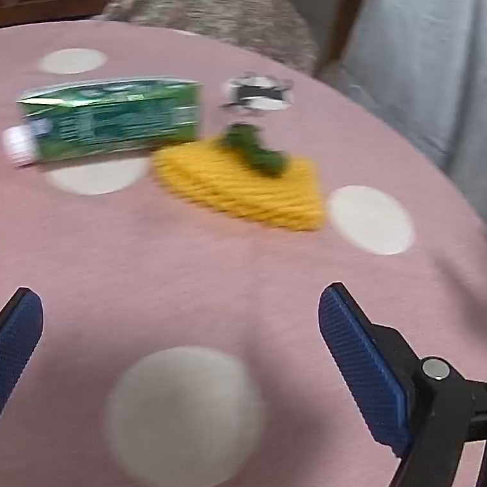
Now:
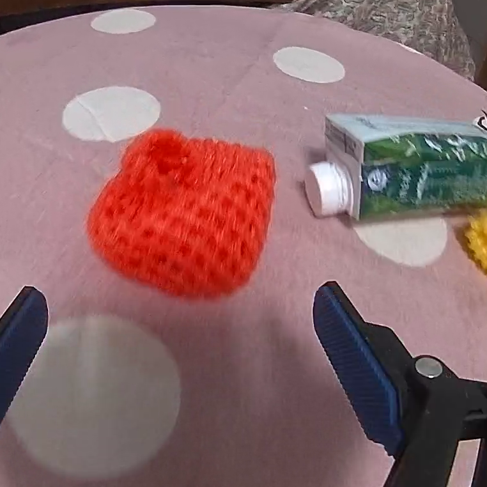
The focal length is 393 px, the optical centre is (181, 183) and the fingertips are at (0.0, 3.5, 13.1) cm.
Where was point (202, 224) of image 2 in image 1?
out of view
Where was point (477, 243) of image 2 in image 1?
[165, 169]
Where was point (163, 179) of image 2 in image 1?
out of view
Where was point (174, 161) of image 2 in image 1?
out of view
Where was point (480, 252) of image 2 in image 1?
[169, 177]
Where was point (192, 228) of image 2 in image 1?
out of view
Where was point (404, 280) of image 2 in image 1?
[80, 205]
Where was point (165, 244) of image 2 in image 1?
out of view
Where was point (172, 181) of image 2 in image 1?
out of view
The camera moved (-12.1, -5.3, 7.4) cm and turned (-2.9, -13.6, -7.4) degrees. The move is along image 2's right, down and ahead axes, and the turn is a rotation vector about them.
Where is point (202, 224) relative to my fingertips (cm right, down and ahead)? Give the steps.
Match in image 1: out of view, so can't triangulate
Depth by eye ≈ 15.1 cm
Right of the camera = (x − centre x) × depth ÷ focal length = (202 − 181) × 15.1 ÷ 393 = 0.8 cm
Down from the camera = (y − centre y) × depth ÷ focal length = (224 − 183) × 15.1 ÷ 393 = 1.6 cm
From the fingertips = (right, down, depth) − fingertips = (0.8, 1.6, 15.1) − (0.0, 3.5, 13.1) = (0.8, -1.9, 2.0) cm
Would the fingertips close on that exact spot? no
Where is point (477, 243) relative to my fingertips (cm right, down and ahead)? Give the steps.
Match in image 1: (165, 169)
Lens distortion: too large to triangulate
Depth by eye ≈ 17.7 cm
Right of the camera ≈ 17.0 cm
Down from the camera ≈ 3.4 cm
From the fingertips = (right, down, depth) − fingertips = (17.0, 3.4, 17.7) − (0.0, 3.5, 13.1) = (17.0, -0.1, 4.6) cm
Would the fingertips close on that exact spot? no
